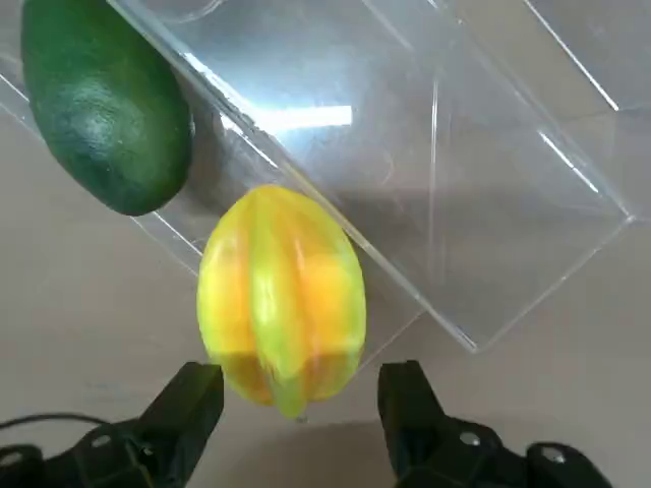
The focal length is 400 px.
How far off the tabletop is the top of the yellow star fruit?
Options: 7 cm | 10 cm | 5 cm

10 cm

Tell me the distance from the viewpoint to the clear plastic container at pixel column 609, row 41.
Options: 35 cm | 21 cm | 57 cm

21 cm

